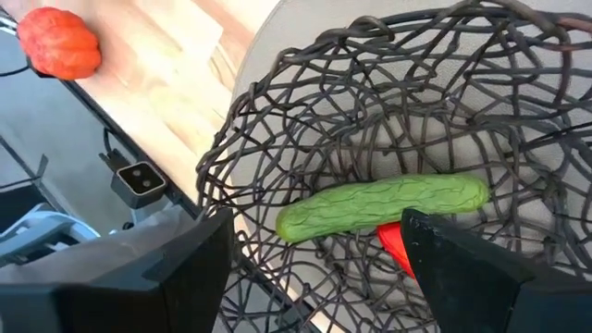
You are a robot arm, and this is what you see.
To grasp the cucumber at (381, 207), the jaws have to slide right.
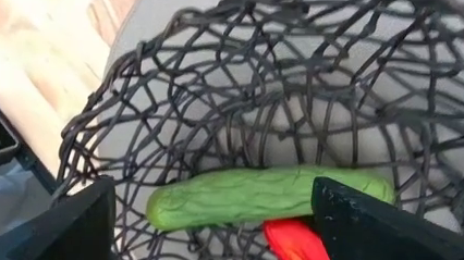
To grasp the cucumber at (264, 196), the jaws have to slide right.
